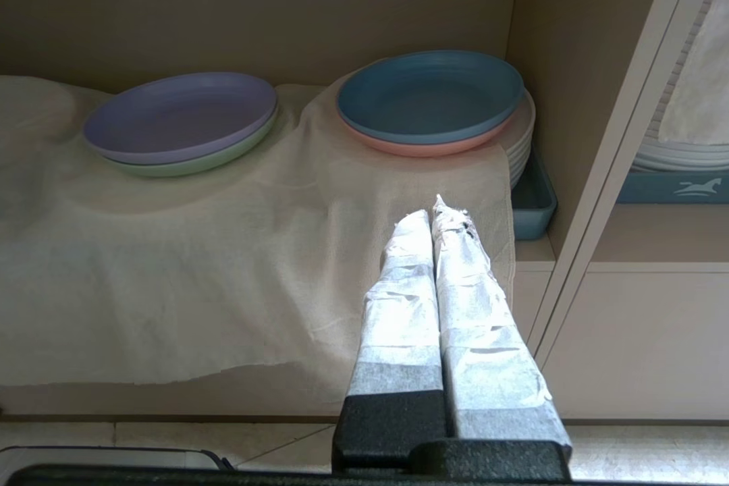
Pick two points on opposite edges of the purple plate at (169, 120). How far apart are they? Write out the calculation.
Actual size ≈ 18.7 cm
Edges: (85, 137), (275, 99)
Apparent size = √((275 - 85)² + (137 - 99)²) = 194 px
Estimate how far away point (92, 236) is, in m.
0.387
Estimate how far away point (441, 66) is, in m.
0.532
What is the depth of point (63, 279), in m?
0.422
